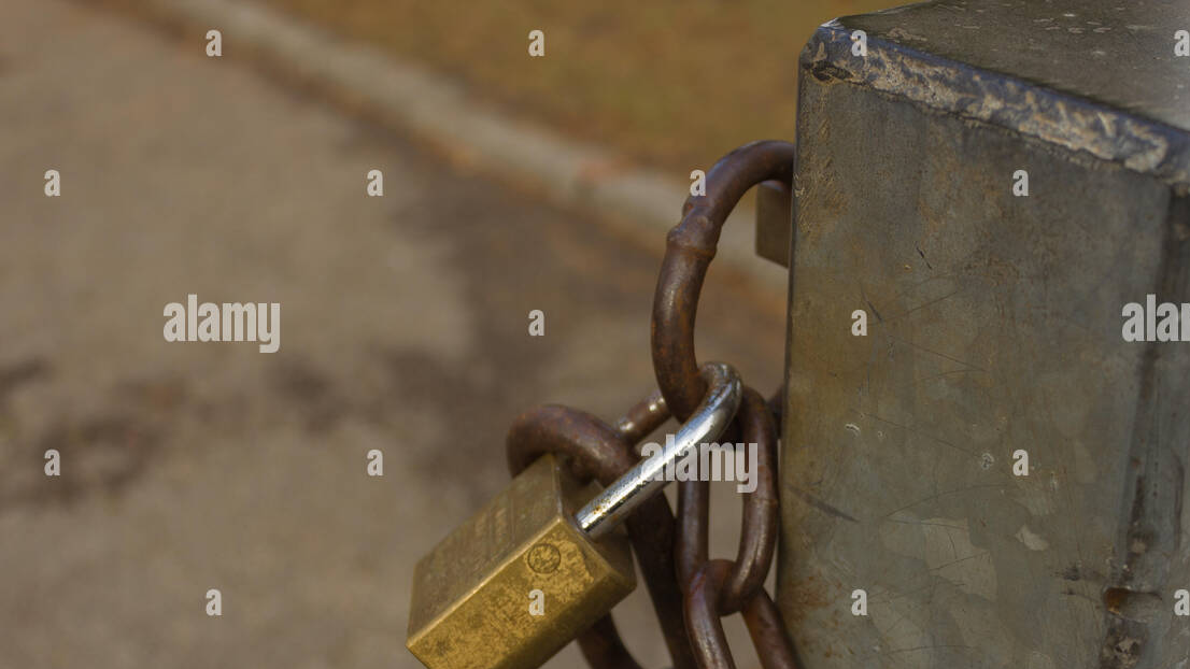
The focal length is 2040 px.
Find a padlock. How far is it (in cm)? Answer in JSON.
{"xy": [540, 563], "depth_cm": 38.5}
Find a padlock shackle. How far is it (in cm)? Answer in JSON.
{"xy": [671, 452], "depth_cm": 36.9}
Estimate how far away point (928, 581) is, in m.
0.357
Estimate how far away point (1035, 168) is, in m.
0.314
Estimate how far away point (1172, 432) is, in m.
0.315
